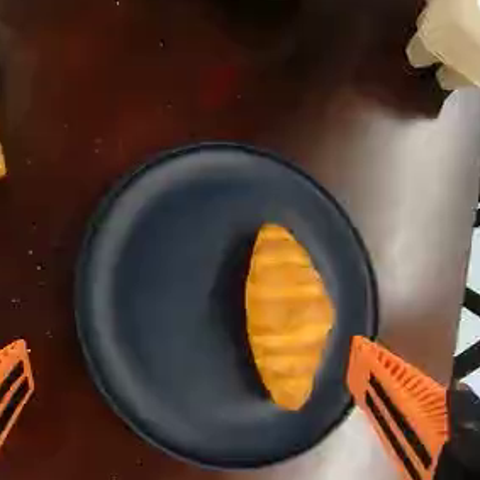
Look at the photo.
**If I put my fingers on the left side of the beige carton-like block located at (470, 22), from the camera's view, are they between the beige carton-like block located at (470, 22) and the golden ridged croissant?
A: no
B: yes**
B: yes

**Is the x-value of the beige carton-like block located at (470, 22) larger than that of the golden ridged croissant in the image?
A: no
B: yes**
B: yes

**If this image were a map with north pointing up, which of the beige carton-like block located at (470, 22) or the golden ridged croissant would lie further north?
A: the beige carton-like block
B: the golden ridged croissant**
A: the beige carton-like block

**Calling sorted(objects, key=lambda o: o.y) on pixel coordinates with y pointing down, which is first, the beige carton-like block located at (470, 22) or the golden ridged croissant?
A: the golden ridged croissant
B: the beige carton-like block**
B: the beige carton-like block

